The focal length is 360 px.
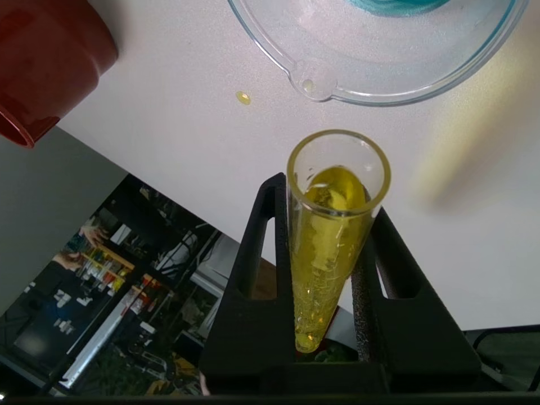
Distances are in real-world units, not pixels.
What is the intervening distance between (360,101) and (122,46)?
0.694 ft

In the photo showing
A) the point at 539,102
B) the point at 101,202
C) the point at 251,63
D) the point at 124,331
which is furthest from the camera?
the point at 124,331

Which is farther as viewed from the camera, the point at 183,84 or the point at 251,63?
the point at 183,84

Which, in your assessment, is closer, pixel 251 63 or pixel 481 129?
pixel 481 129

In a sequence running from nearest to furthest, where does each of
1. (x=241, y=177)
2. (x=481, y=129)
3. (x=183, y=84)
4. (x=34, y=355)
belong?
(x=481, y=129), (x=183, y=84), (x=241, y=177), (x=34, y=355)

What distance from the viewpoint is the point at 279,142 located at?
0.826ft

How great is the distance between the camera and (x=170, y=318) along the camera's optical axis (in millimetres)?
2711

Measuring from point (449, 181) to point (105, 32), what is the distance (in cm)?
24.2

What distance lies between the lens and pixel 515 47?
123mm

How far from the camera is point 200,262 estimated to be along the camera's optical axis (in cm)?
270.7

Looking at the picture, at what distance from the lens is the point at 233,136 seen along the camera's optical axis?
0.917 feet

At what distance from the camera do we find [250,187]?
33.8 cm

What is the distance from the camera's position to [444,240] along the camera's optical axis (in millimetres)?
235

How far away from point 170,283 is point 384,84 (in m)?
2.006

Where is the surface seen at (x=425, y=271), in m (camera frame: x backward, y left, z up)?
(-0.282, -0.123, -0.055)

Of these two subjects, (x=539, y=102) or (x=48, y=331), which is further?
(x=48, y=331)

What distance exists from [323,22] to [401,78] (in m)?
0.047

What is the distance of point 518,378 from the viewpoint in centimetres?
196.5

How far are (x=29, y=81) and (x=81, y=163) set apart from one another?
1.912ft

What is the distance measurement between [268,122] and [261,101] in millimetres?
18

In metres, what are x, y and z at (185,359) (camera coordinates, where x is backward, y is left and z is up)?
(-2.574, 0.588, -1.100)

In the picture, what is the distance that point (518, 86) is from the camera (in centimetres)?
13.2

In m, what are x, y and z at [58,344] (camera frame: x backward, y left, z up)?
(-3.736, 2.127, -1.432)
